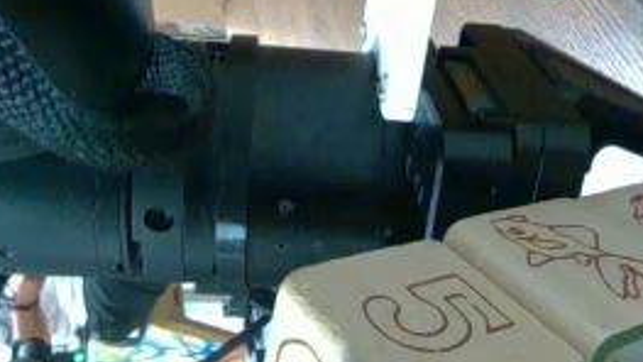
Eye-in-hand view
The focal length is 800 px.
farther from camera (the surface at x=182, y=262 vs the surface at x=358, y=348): surface at x=182, y=262
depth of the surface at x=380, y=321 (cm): 10.4
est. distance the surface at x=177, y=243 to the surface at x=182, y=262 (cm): 0.6
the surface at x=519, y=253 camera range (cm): 12.2
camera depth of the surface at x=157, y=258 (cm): 17.1
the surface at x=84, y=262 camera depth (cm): 17.3
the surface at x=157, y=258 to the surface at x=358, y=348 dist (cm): 8.3
